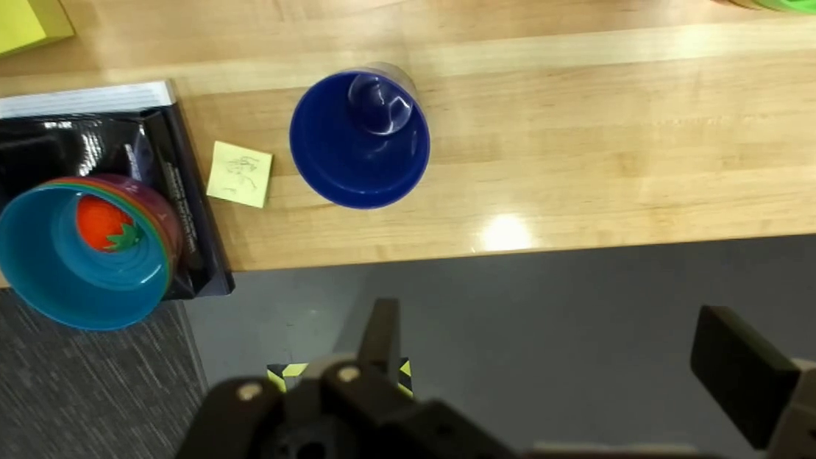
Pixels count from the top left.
Operator: To hold on to the black box near [54, 140] for as long as possible while panning, which way should the camera go, left or right?
Robot: left
Operator: In pixel coordinates with the origin at the top-left and y increasing downward, which has the larger y value: the dark blue cup or the toy tomato near [101, 225]?
Robot: the toy tomato
Operator: In the picture, if the sticky note slid a little to the left, would the sideways gap between the sticky note and the toy tomato near [101, 225] widen?
Robot: no
Operator: If someone pokes the right side of the dark blue cup from the camera's perspective, does it slide closer or farther with respect to the toy tomato near [101, 225]?
Robot: closer
Operator: Is the sticky note closest to the left or right edge of the photo?
Robot: left
